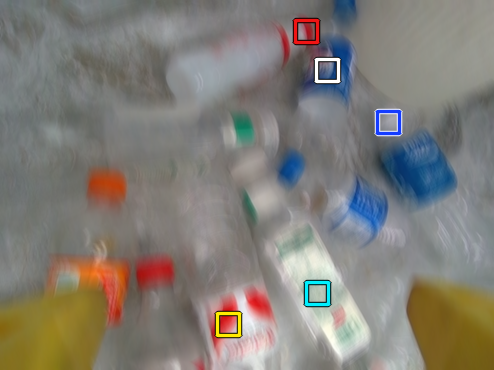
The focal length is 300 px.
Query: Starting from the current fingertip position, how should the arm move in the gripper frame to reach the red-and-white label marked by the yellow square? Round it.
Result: left by 2 cm, down by 12 cm, forward by 9 cm
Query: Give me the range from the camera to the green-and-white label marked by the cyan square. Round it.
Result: 27 cm
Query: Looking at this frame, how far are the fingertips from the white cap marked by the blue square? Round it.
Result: 34 cm
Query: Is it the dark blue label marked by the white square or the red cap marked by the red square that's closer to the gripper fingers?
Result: the dark blue label
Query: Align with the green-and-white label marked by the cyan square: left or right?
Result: right
